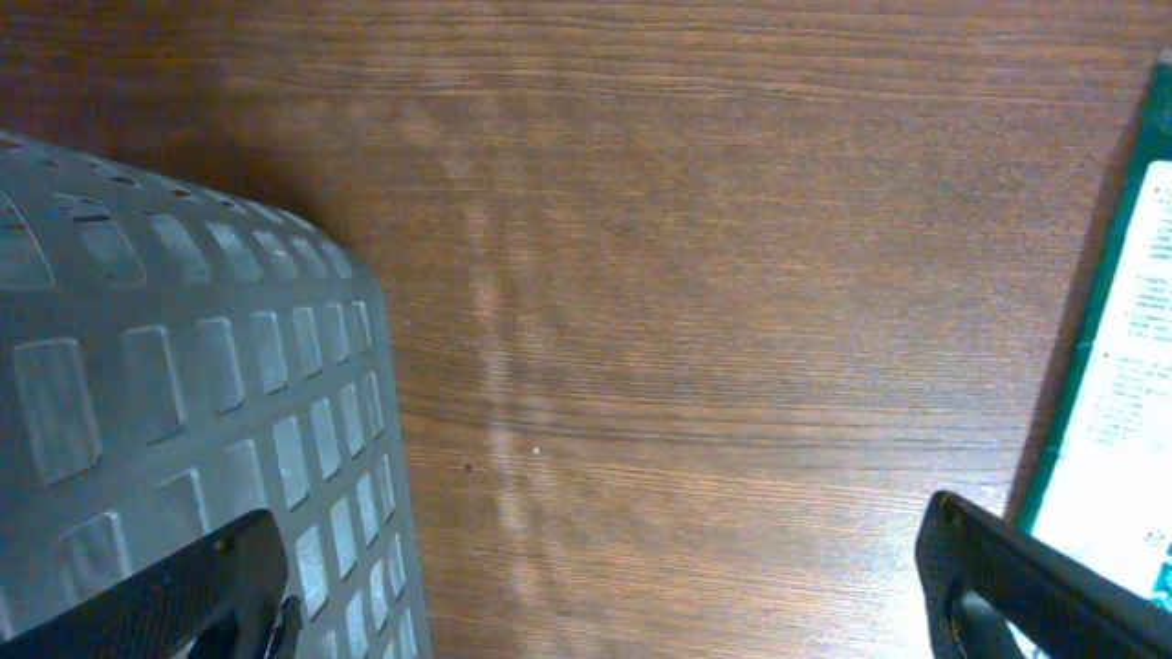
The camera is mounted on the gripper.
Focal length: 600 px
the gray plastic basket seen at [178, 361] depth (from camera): 146 mm.
